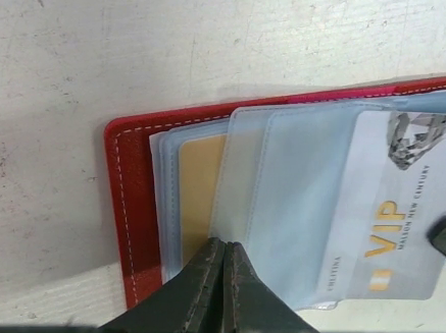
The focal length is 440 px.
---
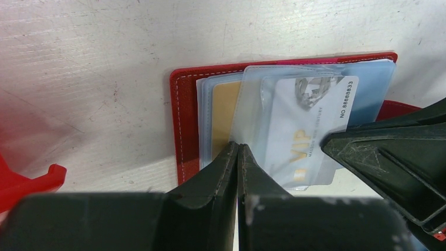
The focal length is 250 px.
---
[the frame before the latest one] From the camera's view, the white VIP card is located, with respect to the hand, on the right.
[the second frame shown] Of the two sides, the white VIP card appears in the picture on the right.
